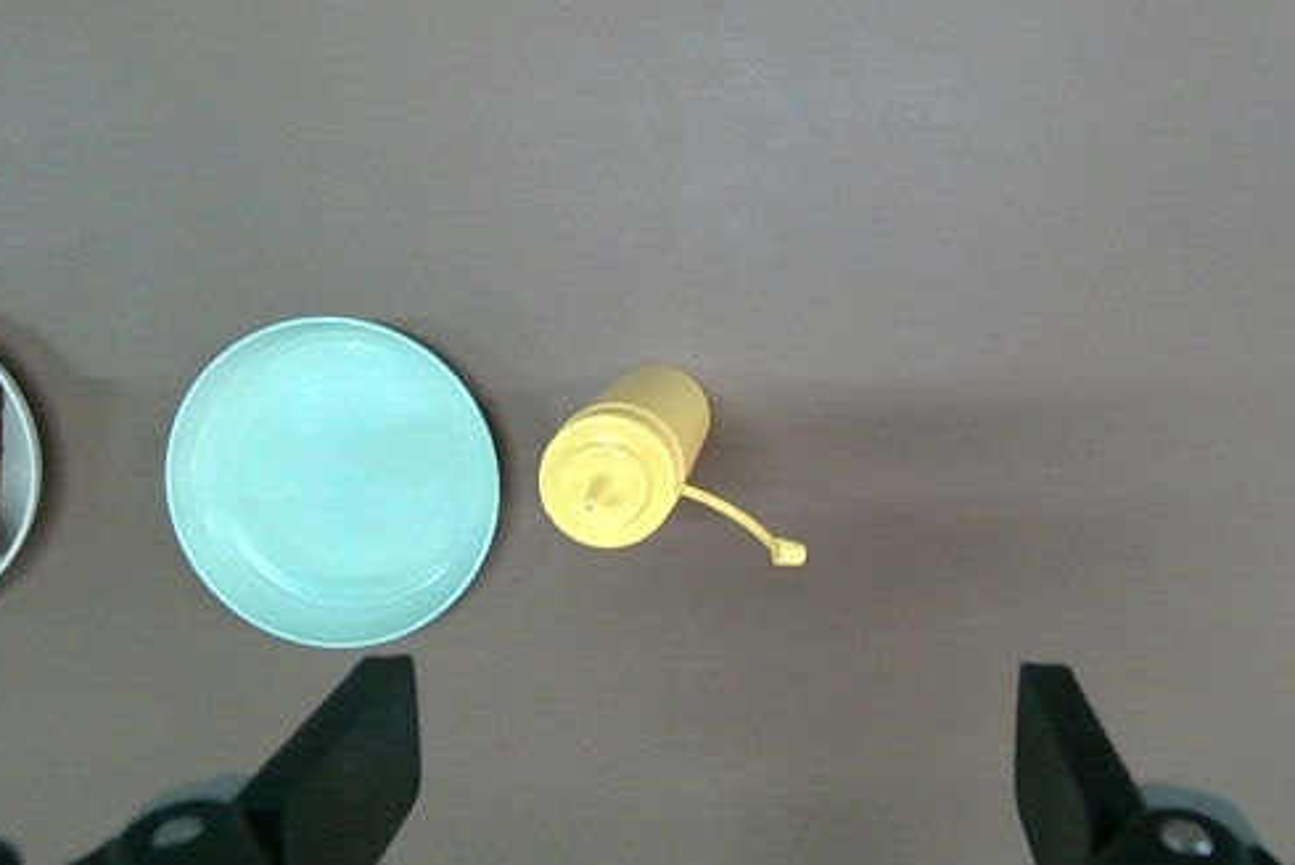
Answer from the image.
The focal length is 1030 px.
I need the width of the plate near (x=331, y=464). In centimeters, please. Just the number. 20
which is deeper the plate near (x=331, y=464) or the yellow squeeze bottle plate
